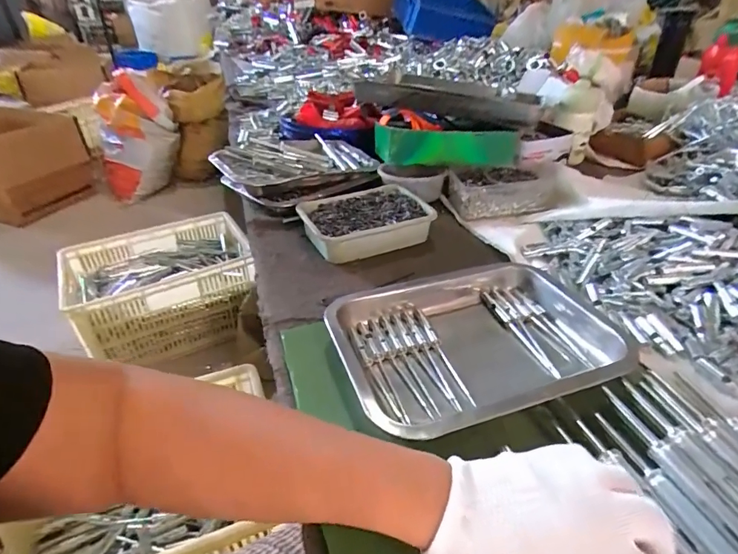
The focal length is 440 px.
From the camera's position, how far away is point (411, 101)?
29.24 inches

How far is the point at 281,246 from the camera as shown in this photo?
0.616 meters

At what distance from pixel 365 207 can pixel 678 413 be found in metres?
0.436

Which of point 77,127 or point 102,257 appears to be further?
point 77,127

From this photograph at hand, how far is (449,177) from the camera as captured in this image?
0.707 metres

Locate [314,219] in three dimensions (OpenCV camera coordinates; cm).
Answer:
(-7.4, -7.9, 59.6)

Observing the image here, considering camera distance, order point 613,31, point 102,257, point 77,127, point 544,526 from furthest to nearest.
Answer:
point 77,127
point 102,257
point 613,31
point 544,526

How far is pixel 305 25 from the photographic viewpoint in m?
1.391

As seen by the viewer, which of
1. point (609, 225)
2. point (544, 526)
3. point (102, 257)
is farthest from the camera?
point (102, 257)

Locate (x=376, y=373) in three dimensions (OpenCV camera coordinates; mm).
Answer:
(7, 93, 421)

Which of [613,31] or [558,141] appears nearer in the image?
[558,141]

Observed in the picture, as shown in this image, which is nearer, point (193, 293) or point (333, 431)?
point (333, 431)

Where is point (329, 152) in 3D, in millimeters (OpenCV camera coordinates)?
(-73, -231, 812)

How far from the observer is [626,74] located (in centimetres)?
112.5

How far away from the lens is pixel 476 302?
50.2 centimetres

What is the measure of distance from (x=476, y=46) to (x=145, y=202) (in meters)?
1.571

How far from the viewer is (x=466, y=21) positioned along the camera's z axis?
7.309 feet

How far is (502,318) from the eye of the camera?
1.552 ft

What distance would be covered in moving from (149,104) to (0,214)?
2.645ft

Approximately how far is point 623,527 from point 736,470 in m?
0.128

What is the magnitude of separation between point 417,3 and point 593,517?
74.36 inches

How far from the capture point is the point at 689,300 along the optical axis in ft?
1.522

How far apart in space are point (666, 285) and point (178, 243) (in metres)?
1.176
